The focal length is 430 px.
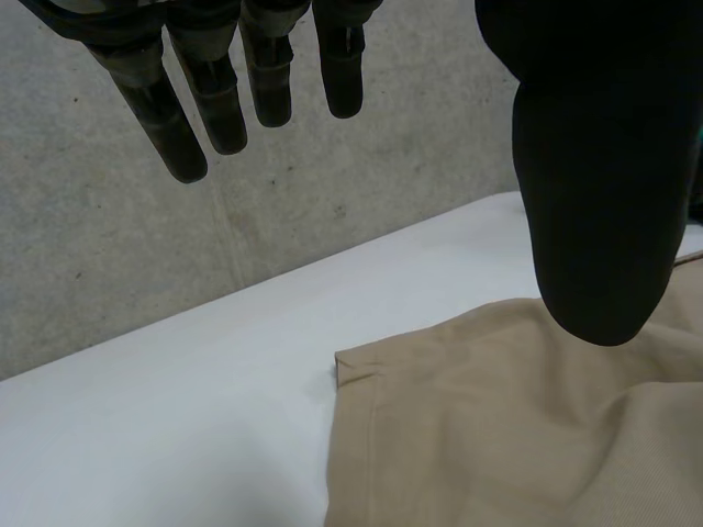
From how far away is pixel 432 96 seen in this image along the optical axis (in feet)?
2.855

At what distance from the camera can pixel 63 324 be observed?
1.896 ft

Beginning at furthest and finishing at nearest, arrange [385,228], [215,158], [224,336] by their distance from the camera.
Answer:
[385,228] > [215,158] > [224,336]

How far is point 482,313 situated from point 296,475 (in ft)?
0.668

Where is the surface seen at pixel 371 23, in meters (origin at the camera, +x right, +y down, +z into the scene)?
(0.035, -0.440, 0.773)

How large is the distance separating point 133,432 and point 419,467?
0.246 metres

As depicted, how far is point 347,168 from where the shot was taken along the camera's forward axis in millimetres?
788

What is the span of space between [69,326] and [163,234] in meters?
0.175

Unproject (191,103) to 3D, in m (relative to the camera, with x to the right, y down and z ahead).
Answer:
(-0.235, -0.239, 0.625)

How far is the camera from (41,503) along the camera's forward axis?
0.296m

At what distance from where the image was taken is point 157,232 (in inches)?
24.69

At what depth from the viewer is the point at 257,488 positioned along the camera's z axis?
0.267 metres

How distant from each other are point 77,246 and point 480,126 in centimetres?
81.1

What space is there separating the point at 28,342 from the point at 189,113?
379 mm

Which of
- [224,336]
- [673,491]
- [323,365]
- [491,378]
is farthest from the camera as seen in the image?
[224,336]

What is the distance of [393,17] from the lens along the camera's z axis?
795mm

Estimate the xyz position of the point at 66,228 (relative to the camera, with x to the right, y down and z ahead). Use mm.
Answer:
(-378, -51, 565)

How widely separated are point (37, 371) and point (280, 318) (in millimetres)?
325

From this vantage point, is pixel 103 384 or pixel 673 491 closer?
pixel 673 491

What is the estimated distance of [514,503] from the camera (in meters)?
0.213

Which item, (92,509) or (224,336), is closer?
(92,509)

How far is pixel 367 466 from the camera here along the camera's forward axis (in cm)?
25.9
